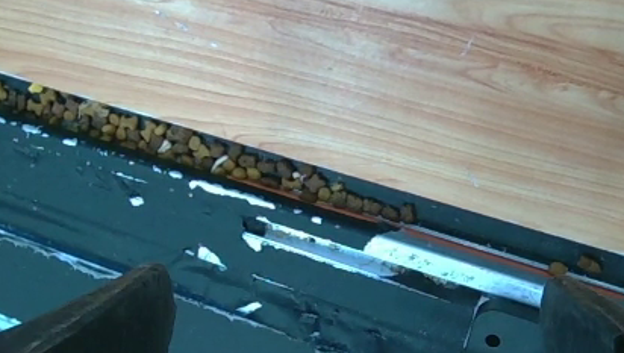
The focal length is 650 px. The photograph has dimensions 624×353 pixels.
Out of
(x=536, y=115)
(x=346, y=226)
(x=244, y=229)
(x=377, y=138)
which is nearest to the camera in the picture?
(x=536, y=115)

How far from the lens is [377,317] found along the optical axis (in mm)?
287

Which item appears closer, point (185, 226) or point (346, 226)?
point (346, 226)

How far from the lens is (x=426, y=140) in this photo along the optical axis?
9.93 inches

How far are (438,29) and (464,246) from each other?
9.0 centimetres

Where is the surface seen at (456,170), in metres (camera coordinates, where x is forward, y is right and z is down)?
(0.251, 0.057, -0.002)

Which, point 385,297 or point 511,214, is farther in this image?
point 385,297

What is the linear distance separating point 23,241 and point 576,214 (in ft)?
0.911

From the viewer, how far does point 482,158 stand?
245 mm

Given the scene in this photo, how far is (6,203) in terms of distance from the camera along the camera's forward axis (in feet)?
1.162

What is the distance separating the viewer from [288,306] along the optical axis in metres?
0.304

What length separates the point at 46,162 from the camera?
1.101 feet

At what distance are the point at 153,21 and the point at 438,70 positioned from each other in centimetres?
12.4

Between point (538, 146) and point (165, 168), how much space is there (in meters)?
0.169

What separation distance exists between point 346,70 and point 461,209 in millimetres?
74

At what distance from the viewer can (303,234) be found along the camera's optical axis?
0.290 m

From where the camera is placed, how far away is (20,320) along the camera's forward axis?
375mm

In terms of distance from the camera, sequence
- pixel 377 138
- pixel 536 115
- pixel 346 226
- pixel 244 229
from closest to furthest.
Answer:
pixel 536 115, pixel 377 138, pixel 346 226, pixel 244 229

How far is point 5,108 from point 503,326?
0.266 metres

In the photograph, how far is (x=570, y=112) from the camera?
22.7 centimetres

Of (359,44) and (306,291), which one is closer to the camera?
(359,44)

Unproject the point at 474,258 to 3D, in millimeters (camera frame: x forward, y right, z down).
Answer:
(264, 68, 34)

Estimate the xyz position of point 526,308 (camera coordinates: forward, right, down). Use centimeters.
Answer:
(25.6, 8.8, 5.4)
